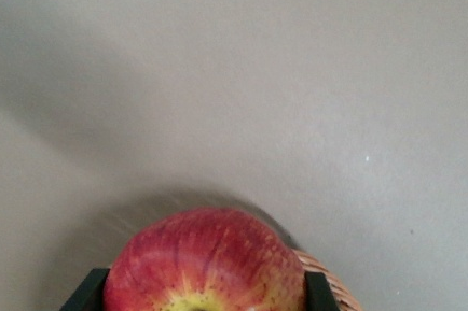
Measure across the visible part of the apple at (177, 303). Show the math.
Physical span ≈ 6.5 cm
Endpoints: (104, 303), (304, 303)
Apparent span = 304 - 104 = 200 px
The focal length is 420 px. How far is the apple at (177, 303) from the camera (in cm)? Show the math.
Distance from the camera = focal length · physical span / apparent span = 420 · 6.5 / 200 = 13.7 cm
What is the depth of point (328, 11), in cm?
31.5
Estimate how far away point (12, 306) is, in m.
0.340
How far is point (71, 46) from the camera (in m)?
0.301
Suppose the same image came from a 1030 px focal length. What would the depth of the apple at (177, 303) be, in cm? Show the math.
Distance from the camera = focal length · physical span / apparent span = 1030 · 6.5 / 200 = 33.5 cm
